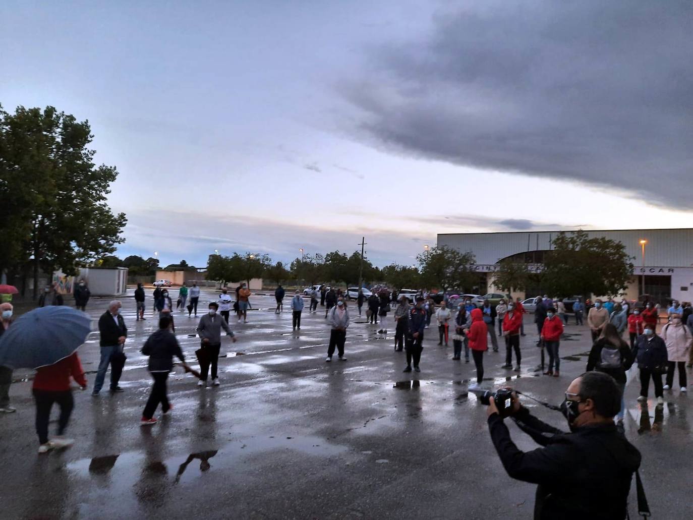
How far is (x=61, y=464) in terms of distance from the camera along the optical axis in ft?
20.7

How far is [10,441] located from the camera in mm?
7180

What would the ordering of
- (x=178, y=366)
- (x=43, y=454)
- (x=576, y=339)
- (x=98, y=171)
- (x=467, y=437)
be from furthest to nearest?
(x=98, y=171), (x=576, y=339), (x=178, y=366), (x=467, y=437), (x=43, y=454)

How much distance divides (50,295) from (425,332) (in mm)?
14804

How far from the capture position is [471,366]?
48.3 feet

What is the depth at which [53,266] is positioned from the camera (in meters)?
40.2

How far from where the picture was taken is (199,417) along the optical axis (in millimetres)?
8555

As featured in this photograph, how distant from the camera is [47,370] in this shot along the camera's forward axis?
6.55 metres

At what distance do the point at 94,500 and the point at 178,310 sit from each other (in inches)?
1108

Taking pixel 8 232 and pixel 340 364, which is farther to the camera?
pixel 8 232

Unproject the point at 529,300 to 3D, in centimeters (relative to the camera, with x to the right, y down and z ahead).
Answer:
(1415, 312, 4384)

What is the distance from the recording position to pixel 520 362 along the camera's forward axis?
14.9m

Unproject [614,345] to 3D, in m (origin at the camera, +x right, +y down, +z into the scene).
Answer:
(3.71, 1.19, 7.84)

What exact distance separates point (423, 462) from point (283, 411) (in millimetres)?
3102

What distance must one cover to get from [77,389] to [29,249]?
3236 cm

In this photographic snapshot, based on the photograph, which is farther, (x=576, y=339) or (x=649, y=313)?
(x=576, y=339)

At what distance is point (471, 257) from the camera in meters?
63.8

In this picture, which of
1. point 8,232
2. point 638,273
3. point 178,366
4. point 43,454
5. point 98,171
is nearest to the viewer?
point 43,454

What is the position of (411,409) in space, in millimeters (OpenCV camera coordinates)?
(1084, 2497, 9477)

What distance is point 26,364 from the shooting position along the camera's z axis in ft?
20.6

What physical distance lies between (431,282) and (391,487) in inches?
2153

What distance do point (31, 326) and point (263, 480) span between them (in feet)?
10.4
